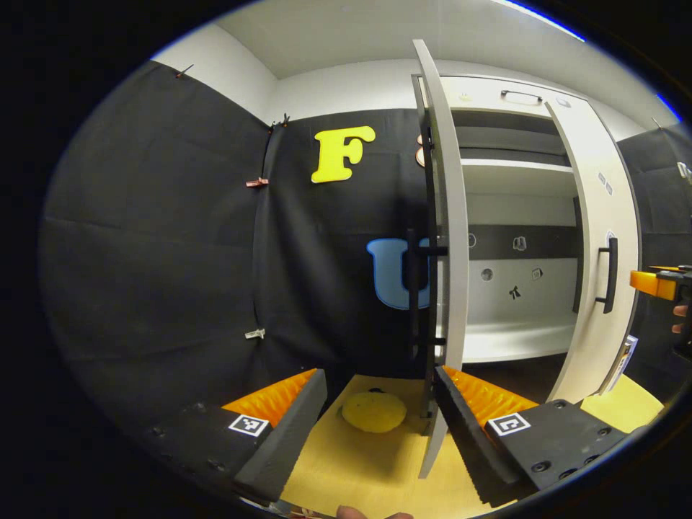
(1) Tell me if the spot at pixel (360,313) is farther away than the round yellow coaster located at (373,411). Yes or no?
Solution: yes
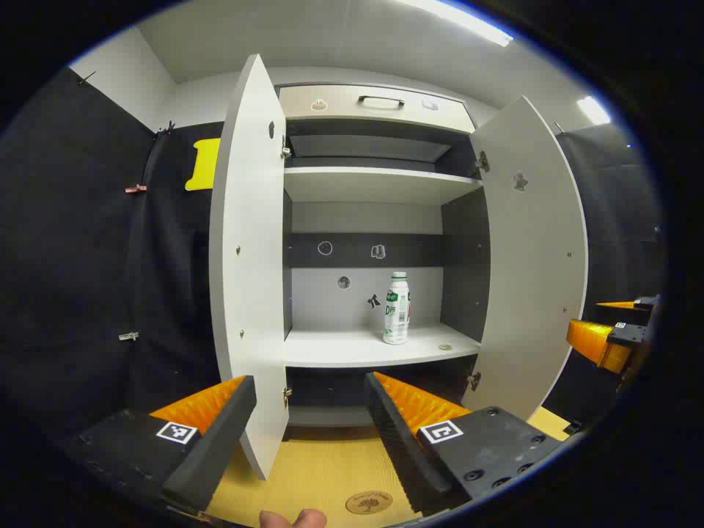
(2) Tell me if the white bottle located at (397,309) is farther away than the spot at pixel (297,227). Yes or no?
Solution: no
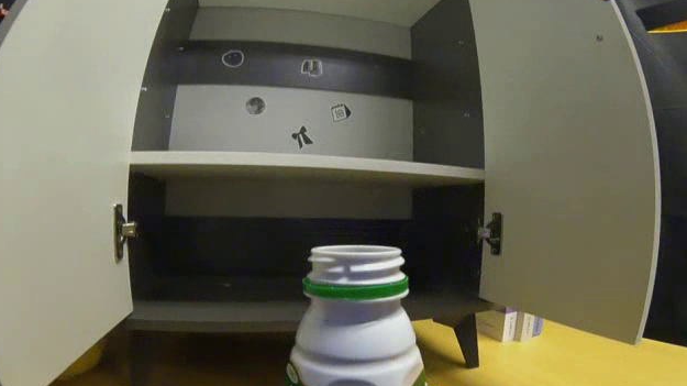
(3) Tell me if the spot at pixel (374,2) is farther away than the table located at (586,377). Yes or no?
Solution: yes
